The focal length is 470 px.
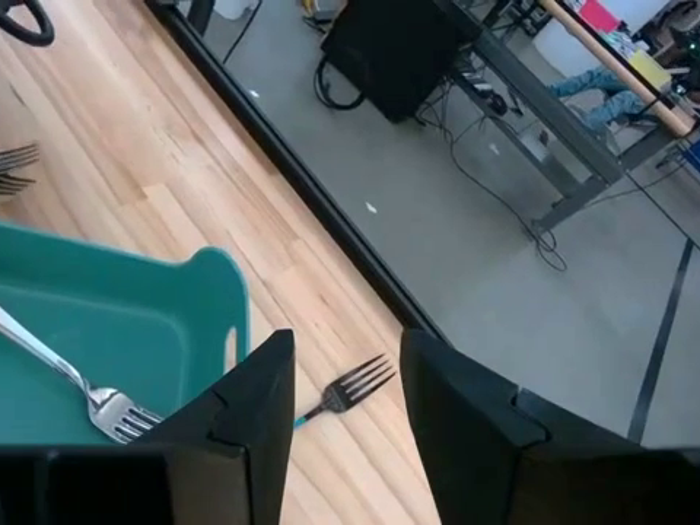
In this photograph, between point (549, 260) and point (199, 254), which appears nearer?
point (199, 254)

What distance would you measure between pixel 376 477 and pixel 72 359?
24.0 centimetres

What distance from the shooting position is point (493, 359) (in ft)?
6.394

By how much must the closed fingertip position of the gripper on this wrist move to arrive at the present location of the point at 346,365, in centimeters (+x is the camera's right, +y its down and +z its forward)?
(-0.5, 7.1, 30.5)

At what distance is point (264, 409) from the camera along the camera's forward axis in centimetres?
6.6

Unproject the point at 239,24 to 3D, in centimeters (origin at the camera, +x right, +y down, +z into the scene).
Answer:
(-54.4, -117.6, 228.1)

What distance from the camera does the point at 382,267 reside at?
49.3 cm

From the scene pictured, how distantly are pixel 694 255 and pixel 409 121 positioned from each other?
9.741 feet

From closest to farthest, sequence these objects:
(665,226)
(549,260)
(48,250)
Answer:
(48,250) < (549,260) < (665,226)

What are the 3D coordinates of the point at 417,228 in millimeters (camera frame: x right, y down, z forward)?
(299, -153, 2151)

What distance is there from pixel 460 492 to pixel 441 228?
222.7 centimetres

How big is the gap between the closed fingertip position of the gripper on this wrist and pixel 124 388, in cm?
24.5

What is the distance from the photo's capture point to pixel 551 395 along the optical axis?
6.679 feet

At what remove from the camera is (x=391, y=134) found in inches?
97.65

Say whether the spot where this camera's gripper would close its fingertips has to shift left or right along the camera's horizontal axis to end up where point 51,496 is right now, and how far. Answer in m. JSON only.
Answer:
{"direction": "left", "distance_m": 0.023}

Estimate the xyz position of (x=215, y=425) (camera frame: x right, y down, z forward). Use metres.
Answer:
(-0.018, 0.021, 0.060)

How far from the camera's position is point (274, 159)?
1.668ft

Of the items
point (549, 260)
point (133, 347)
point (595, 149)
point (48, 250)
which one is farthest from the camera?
point (549, 260)

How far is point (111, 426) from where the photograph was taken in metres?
0.269

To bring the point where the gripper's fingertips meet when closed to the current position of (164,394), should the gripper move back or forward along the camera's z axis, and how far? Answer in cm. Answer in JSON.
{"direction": "forward", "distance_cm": 19.7}

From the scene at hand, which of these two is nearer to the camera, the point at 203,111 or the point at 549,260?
the point at 203,111

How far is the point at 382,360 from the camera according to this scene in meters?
0.440

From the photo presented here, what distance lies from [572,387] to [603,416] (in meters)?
0.191

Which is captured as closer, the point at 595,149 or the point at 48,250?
the point at 48,250

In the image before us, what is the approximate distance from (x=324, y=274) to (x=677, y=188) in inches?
190.54

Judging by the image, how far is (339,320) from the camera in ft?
1.442

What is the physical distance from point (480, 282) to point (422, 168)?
67.5 centimetres
